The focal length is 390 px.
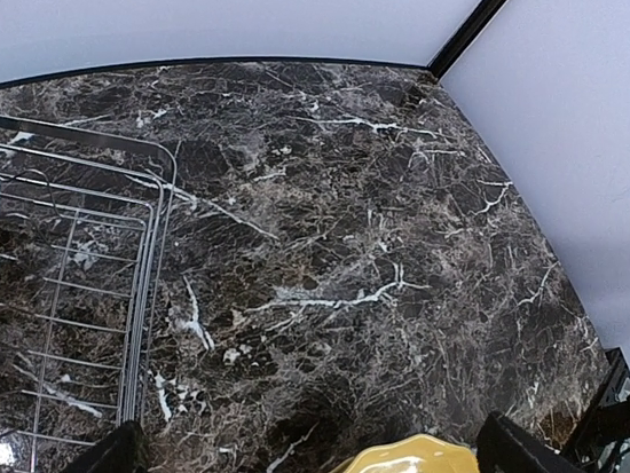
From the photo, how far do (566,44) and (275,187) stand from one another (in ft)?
2.041

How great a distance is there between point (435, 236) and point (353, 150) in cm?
16.0

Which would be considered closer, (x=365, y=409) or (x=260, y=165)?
(x=365, y=409)

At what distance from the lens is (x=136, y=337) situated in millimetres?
292

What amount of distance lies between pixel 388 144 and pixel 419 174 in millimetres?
63

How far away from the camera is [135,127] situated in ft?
1.292

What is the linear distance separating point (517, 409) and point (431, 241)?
0.253 metres

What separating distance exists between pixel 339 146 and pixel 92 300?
35.8 cm

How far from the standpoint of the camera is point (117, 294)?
0.306 m

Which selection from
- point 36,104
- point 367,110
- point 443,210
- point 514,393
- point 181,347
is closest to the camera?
point 181,347

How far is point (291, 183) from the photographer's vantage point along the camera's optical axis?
1.469 ft

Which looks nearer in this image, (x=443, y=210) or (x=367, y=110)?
(x=443, y=210)

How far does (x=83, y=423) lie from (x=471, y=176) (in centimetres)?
63.3

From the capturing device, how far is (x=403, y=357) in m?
0.397

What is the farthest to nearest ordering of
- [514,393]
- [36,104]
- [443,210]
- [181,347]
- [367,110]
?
[367,110] → [443,210] → [514,393] → [36,104] → [181,347]

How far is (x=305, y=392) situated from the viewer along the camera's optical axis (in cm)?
33.6

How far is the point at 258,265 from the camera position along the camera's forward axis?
14.95 inches

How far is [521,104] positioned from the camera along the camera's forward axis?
0.695 m

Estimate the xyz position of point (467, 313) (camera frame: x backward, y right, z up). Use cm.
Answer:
(-46.9, 19.5, -9.7)

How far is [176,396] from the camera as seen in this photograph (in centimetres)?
28.8

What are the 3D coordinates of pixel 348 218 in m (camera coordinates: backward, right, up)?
(-0.458, 0.039, 0.021)

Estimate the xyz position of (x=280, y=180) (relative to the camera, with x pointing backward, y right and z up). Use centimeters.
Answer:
(-44.3, -4.0, 6.4)

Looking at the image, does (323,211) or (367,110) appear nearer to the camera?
(323,211)
